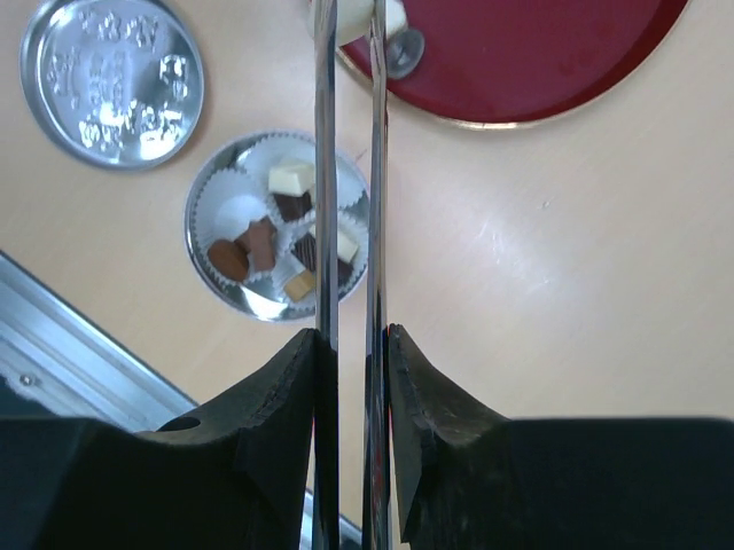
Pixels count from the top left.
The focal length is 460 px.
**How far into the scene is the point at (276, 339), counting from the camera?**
Measured from the camera, the point at (276, 339) is 39.4 centimetres away.

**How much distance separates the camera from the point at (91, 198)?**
In camera coordinates, the point at (91, 198) has a depth of 36.7 centimetres.

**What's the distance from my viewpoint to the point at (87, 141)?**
In camera coordinates, the point at (87, 141) has a depth of 35.5 centimetres.

